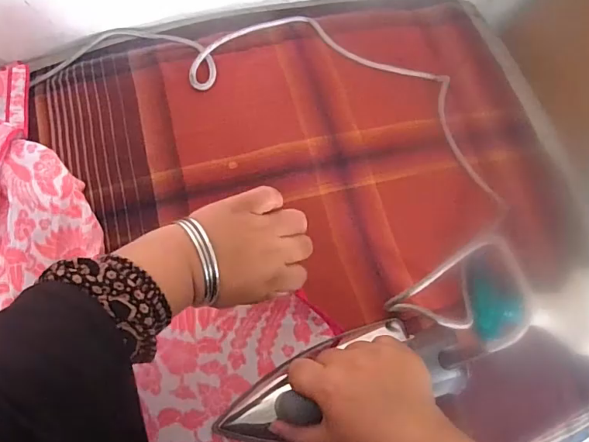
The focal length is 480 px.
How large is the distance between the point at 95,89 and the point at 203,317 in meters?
0.319

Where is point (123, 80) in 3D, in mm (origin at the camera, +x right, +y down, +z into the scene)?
(-209, -183, 556)

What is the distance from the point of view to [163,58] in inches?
22.34

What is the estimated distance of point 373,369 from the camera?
1.044ft

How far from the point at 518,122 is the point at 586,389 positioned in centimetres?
35.8

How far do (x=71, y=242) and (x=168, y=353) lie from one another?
5.66 inches

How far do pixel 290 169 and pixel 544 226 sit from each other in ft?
1.054

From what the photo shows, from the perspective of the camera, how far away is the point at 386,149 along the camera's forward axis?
54.9 centimetres

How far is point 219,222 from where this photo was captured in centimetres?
36.5

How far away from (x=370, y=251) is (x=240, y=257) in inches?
7.15

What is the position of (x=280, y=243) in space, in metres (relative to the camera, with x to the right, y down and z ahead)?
(-0.011, 0.017, 0.375)

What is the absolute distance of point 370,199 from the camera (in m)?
0.521

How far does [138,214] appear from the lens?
1.612ft

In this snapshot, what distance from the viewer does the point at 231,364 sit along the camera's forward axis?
0.437 meters

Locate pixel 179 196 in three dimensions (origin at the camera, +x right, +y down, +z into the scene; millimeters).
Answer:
(-121, -28, 500)

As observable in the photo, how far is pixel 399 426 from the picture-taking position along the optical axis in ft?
0.989

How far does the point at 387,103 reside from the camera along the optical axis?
575mm
